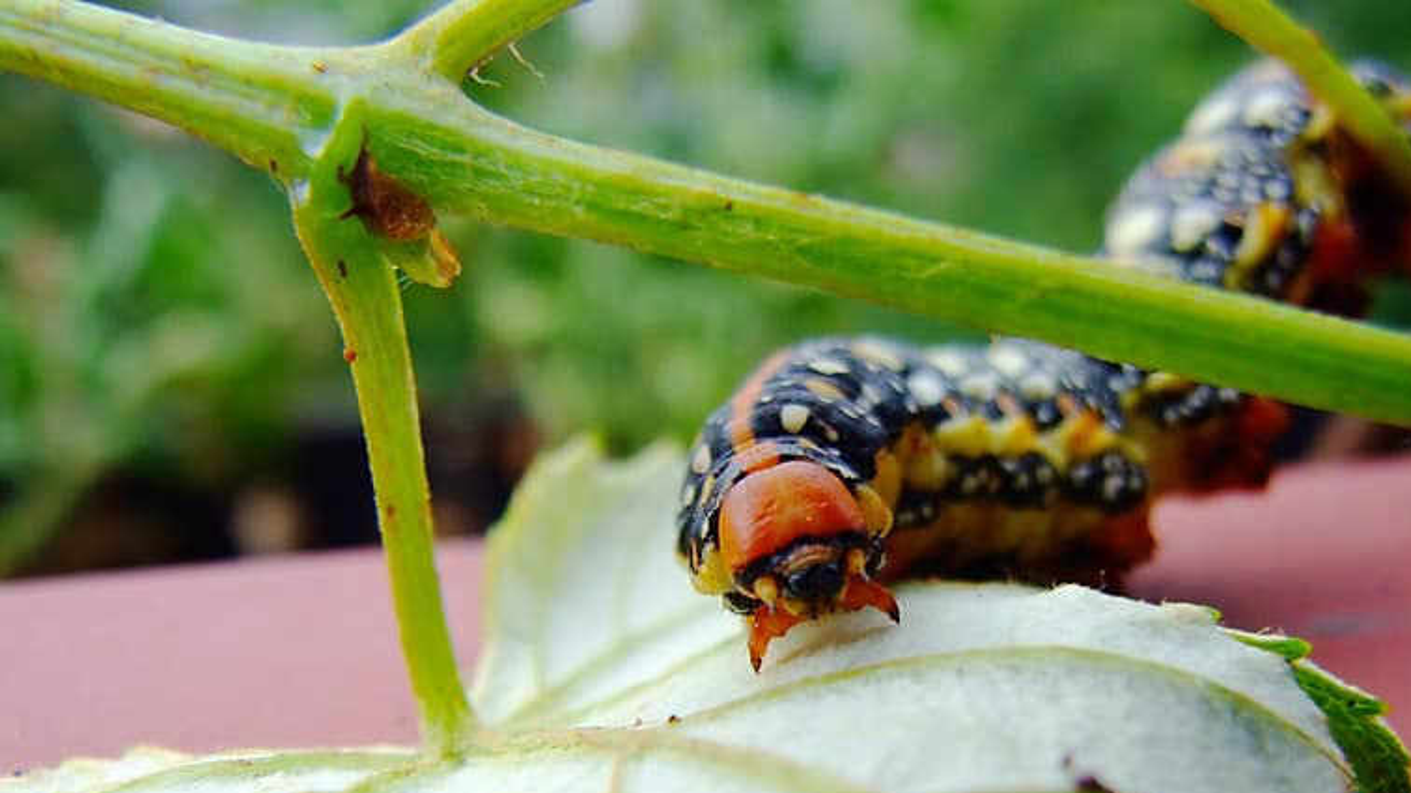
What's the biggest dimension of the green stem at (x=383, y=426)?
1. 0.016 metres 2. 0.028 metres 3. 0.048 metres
2.
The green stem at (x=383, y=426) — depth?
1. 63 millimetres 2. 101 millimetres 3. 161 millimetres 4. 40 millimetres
2.
